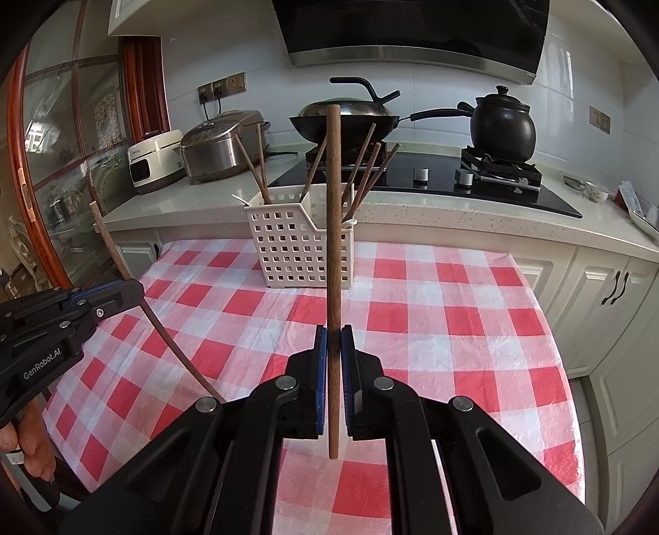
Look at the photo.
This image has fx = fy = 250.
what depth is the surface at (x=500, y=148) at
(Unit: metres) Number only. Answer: 0.512
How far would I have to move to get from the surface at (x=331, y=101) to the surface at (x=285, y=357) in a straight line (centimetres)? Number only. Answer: 59.1
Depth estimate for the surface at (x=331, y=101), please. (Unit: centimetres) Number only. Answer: 53.9
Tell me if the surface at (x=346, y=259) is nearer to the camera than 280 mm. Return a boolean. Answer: False
